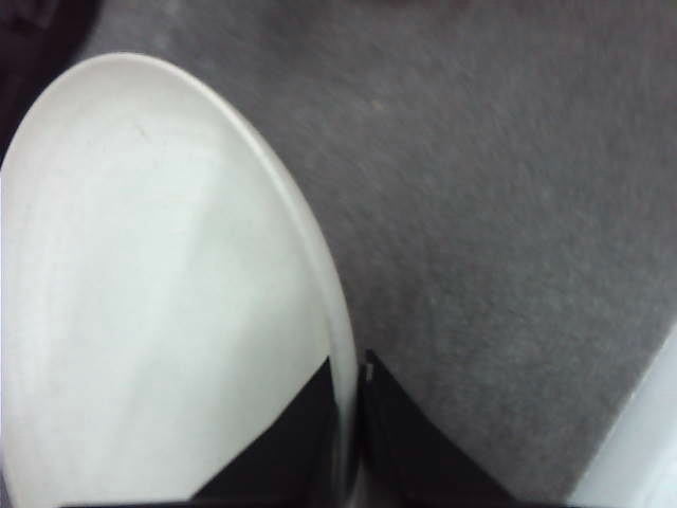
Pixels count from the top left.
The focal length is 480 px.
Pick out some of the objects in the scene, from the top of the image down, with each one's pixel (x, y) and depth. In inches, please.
white plastic object: [170, 288], 6.7 in
white plastic object: [636, 465], 6.1 in

